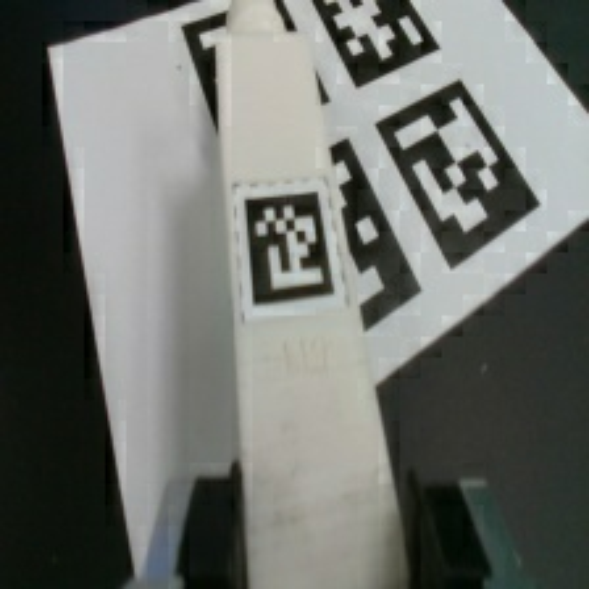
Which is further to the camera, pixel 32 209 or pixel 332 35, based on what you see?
pixel 332 35

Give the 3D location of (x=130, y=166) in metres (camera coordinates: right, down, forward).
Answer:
(-0.061, -0.025, 0.150)

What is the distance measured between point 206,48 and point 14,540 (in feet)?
0.409

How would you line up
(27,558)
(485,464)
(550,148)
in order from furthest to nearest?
(550,148)
(485,464)
(27,558)

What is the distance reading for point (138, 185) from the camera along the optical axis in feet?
0.483

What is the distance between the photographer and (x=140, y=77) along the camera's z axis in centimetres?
16.8

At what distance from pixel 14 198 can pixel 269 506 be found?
11.5 centimetres

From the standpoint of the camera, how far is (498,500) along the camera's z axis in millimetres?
118

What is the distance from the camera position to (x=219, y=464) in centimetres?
11.4

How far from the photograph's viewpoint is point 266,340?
0.297 ft

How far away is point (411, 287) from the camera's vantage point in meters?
0.143

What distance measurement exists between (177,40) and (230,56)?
6.9 centimetres

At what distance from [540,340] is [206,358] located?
0.110 m

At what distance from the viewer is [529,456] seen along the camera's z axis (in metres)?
0.125

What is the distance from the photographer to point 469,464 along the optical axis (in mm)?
121

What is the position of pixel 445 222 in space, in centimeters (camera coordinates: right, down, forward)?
(5.5, -1.4, 15.6)

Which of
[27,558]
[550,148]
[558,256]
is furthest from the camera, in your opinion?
[550,148]

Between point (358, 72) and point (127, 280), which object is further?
point (358, 72)

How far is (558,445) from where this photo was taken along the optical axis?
0.416ft

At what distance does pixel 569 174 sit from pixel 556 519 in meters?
0.094

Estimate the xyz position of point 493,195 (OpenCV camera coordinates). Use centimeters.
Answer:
(7.7, -2.1, 16.4)

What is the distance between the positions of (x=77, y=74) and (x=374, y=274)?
12.4 cm

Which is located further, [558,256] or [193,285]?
[558,256]
